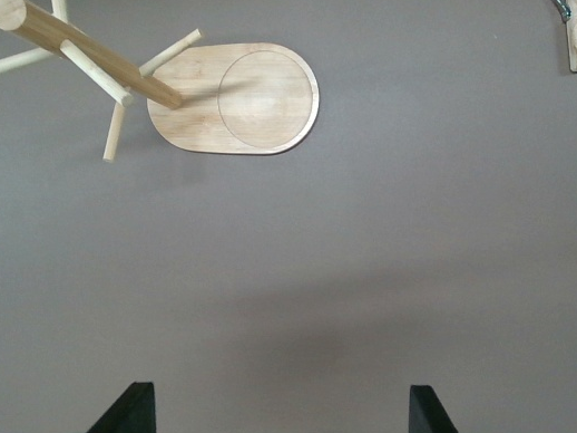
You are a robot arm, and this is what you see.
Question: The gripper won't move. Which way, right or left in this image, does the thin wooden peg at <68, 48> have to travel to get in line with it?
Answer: Right

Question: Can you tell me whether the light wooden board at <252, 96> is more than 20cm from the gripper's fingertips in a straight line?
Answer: Yes

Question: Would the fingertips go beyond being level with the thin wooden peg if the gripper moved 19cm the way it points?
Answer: Yes

